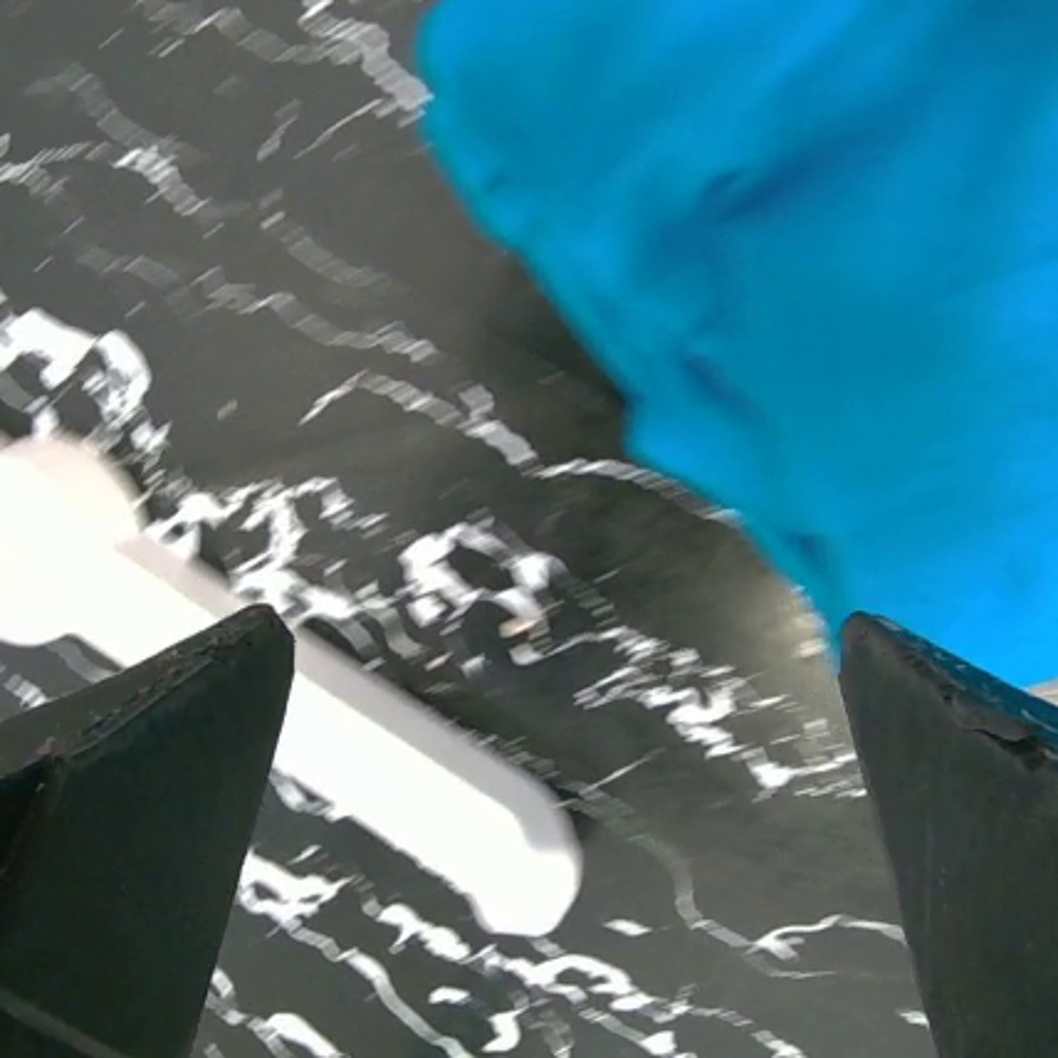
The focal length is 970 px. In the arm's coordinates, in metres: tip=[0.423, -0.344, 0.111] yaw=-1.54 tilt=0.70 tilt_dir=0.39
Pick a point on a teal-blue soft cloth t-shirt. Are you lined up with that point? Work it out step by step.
Teal-blue soft cloth t-shirt: at (945, 221)
Where the gripper would land, going straight down: (680, 505)
Offset right in the picture ≈ 0.053 m
Offset up in the picture ≈ 0.064 m
Picture right, in the arm's axes = (cos(yaw), sin(yaw)) = (cos(-1.54), sin(-1.54)) = (0.031, -1.000)
Picture up, in the arm's axes = (-sin(yaw), cos(yaw)) = (1.000, 0.031)
Move = offset right * picture right + offset up * picture up = 0.053 * (0.031, -1.000) + 0.064 * (1.000, 0.031) = (0.066, -0.051) m
Goal = tip + move = (0.423, -0.344) + (0.066, -0.051) = (0.489, -0.395) m
Length of the move = sqrt(0.066^2 + (-0.051)^2) = 0.083 m
Lined up (within 0.02 m)? 0.083 >= 0.02, so no
